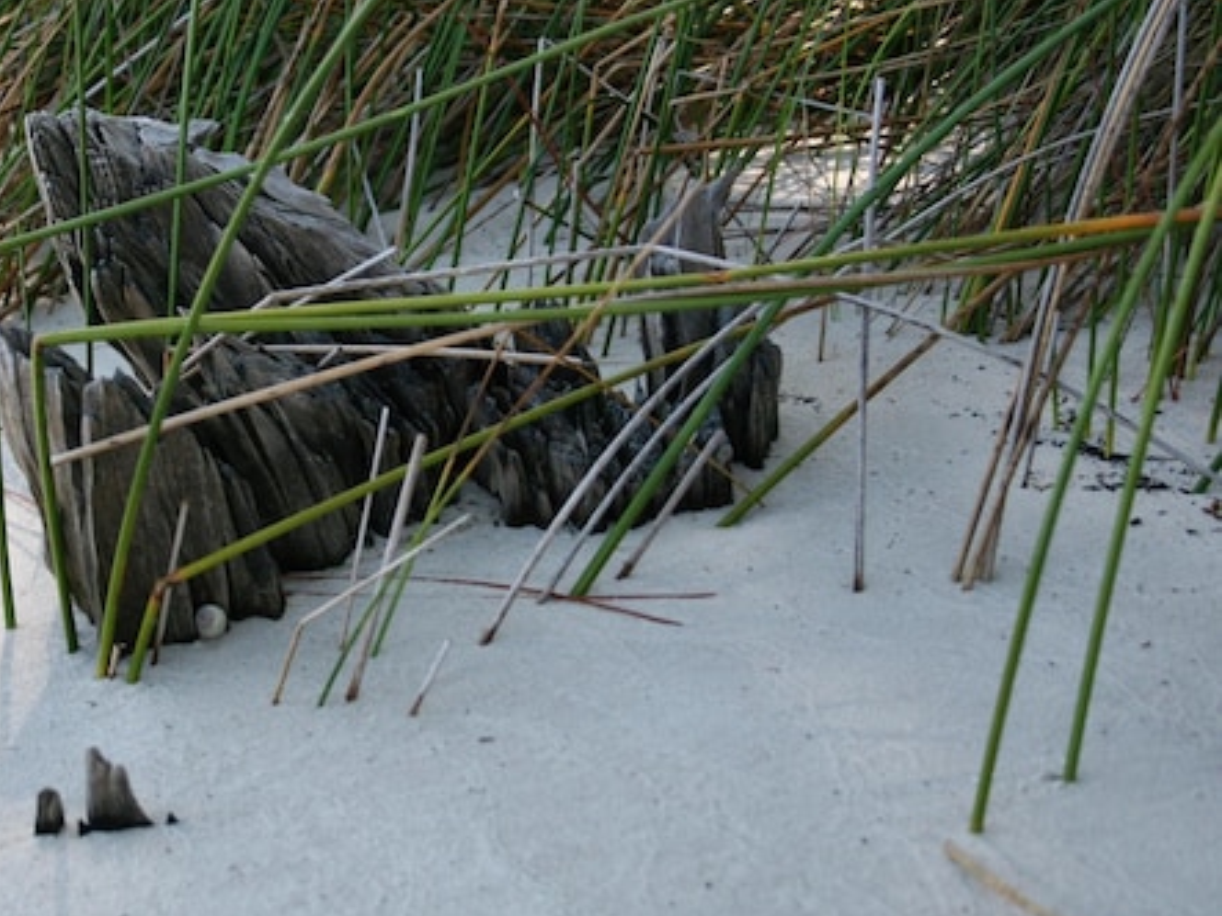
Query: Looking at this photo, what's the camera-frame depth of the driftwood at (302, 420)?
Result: It's roughly 1.757 m from the lens.
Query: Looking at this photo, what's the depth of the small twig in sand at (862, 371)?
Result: It's roughly 1.720 m from the lens.
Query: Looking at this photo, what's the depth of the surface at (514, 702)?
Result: It's roughly 1.594 m from the lens.
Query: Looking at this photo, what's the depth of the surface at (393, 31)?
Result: It's roughly 2.266 m from the lens.
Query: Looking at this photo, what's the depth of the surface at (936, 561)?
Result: It's roughly 1.697 m from the lens.
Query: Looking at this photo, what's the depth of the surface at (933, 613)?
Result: It's roughly 1.640 m from the lens.
